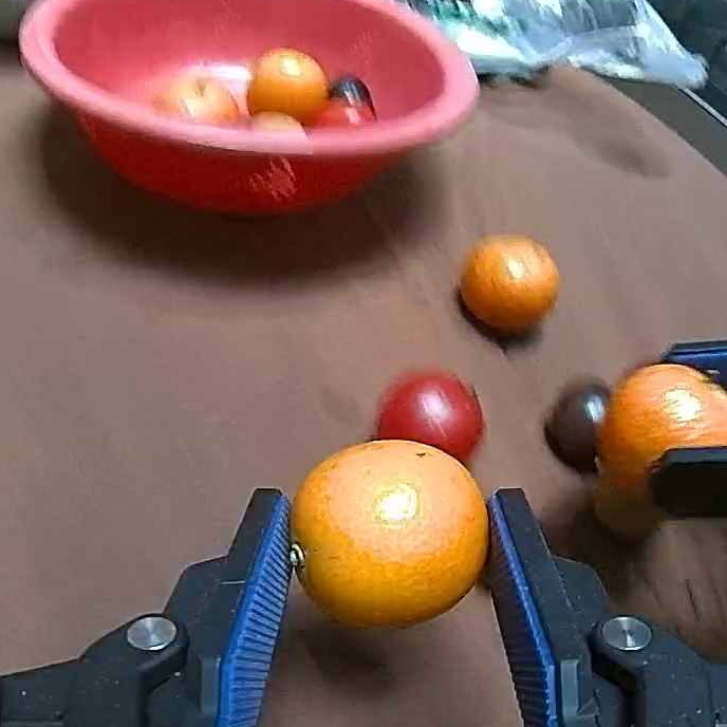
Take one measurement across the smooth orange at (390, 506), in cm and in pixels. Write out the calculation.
Actual span ≈ 3.5 cm
Endpoints: (390, 440), (390, 628)
Apparent span = 628 - 440 = 188 px
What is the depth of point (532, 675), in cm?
7.9
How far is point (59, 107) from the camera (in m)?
0.273
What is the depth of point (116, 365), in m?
0.192
